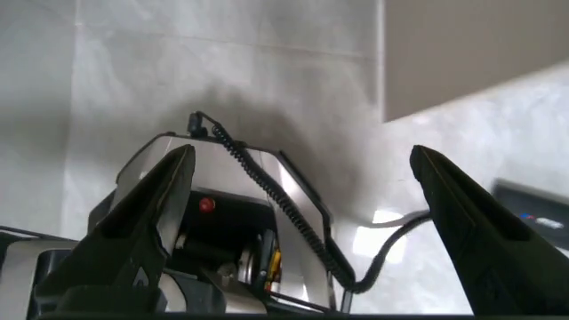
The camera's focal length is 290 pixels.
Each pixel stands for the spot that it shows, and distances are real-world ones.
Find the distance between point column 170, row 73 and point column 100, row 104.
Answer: 0.249 metres.
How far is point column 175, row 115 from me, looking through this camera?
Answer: 0.818 metres.
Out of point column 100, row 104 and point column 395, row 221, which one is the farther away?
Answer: Point column 100, row 104.
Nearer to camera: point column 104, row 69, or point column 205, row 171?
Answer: Point column 205, row 171.
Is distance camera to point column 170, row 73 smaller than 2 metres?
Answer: Yep.
